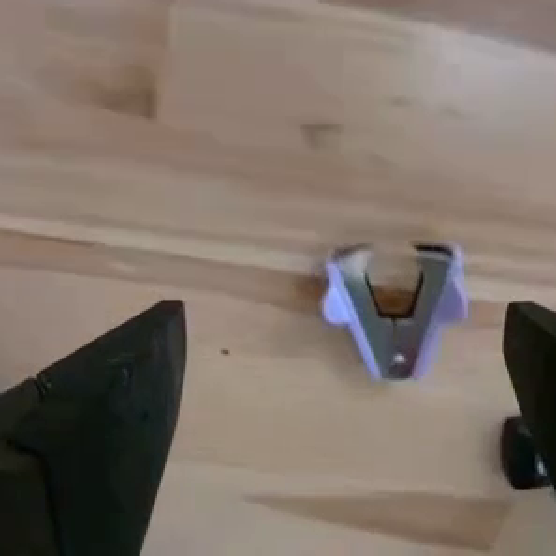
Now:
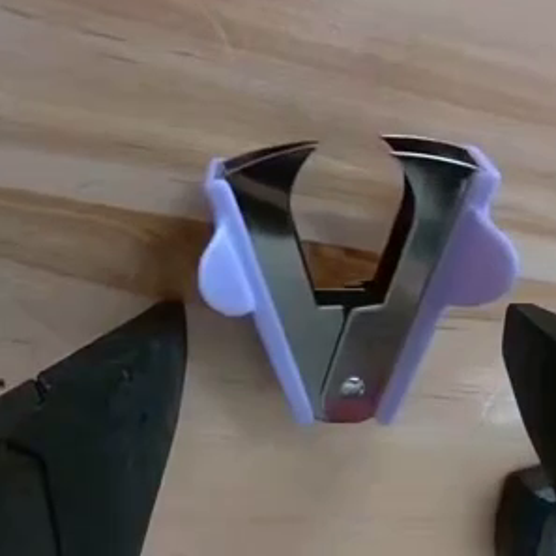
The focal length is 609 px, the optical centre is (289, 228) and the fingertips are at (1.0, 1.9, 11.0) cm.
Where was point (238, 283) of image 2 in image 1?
[340, 308]
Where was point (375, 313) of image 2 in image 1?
[408, 326]
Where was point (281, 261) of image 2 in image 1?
[361, 298]
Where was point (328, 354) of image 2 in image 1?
[386, 343]
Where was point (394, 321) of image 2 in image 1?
[417, 329]
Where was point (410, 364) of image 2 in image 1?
[428, 350]
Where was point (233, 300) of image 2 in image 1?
[338, 316]
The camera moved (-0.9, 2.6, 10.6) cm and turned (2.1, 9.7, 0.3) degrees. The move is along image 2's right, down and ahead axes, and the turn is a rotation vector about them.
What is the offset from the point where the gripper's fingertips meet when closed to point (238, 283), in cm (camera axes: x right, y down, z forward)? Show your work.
Match in image 1: (340, 308)
Lens distortion: small
With the camera's turn undone = (340, 308) rotated by (-2.1, -9.7, -0.3) degrees = (237, 331)
Disparity in y = 331 - 283 = 48 px
Pixels from centre = 331 - 228 = 103 px
Depth = (focal length * move down - pixels from centre * move ahead) / disparity = (609 * 2.6 - 103 * 10.6) / 48 = (1583.4 - 1091.8) / 48 = 491.6 / 48 = 10.2 cm
Right of the camera = (x - centre x) * depth / focal length = (238 - 289) * 10.2 / 609 = -0.9 cm
Down from the camera = (y - centre y) * depth / focal length = (283 - 228) * 10.2 / 609 = 0.9 cm
From the fingertips = (right, down, depth) - fingertips = (-0.9, 0.9, 10.2) - (1.0, 1.9, 11.0) = (-1.9, -1.0, -0.8) cm
Is that point where the fingertips would close? maybe
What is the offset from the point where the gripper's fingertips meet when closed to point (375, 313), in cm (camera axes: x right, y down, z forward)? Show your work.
Match in image 1: (408, 326)
Lens distortion: small
With the camera's turn undone = (408, 326) rotated by (-2.1, -9.7, -0.3) degrees = (304, 347)
Disparity in x = 304 - 375 = -71 px
Pixels from centre = 304 - 289 = 15 px
Depth = (focal length * move right - pixels from centre * move ahead) / disparity = (609 * (-0.9) - 15 * 10.6) / (-71) = (-548.1 - 159) / (-71) = -707.1 / (-71) = 10.0 cm
Right of the camera = (x - centre x) * depth / focal length = (375 - 289) * 10.0 / 609 = 1.4 cm
Down from the camera = (y - centre y) * depth / focal length = (313 - 228) * 10.0 / 609 = 1.4 cm
From the fingertips = (right, down, depth) - fingertips = (1.4, 1.4, 10.0) - (1.0, 1.9, 11.0) = (0.4, -0.5, -1.0) cm
Is that point where the fingertips would close? yes
